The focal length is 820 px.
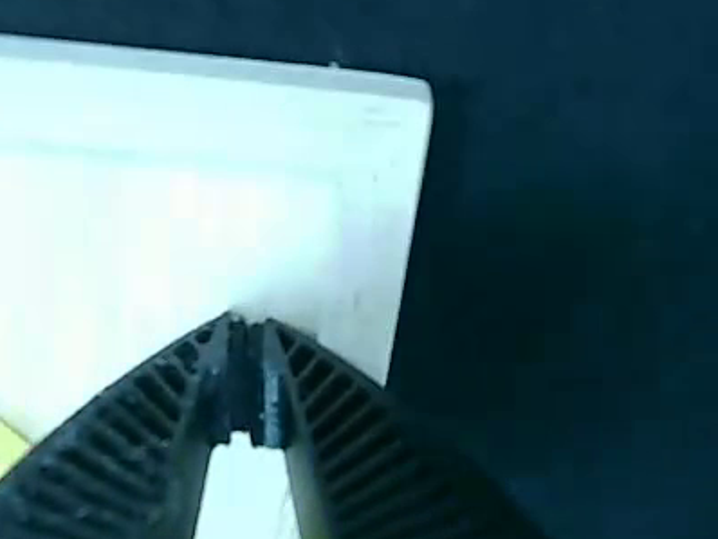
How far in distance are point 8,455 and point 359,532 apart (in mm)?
71

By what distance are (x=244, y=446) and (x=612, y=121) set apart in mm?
76

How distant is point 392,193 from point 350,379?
25 millimetres

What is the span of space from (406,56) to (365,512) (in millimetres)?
54

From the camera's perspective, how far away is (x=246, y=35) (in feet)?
0.324

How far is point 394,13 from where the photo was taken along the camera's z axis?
0.321 ft

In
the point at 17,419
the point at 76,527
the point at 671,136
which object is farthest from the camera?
the point at 17,419

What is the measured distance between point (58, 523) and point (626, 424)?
3.39 inches

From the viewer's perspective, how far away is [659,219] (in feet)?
0.369

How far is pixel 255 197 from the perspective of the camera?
0.111 meters

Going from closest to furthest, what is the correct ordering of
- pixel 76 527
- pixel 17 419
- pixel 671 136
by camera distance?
pixel 76 527, pixel 671 136, pixel 17 419

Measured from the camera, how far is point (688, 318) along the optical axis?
0.121 meters

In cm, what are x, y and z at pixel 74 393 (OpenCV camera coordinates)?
(-4.5, 2.0, 12.9)

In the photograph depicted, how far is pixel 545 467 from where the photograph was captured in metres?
0.137

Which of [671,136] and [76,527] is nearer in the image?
[76,527]

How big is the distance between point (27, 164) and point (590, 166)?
2.95 inches

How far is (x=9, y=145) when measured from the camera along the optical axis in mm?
106

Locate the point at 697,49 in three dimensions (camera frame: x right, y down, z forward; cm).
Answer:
(4.0, -2.6, 10.0)

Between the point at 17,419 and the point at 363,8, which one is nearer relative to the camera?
the point at 363,8

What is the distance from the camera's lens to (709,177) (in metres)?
0.109

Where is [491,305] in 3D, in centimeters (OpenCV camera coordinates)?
(1.9, 0.5, 12.0)

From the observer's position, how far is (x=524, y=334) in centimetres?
12.3
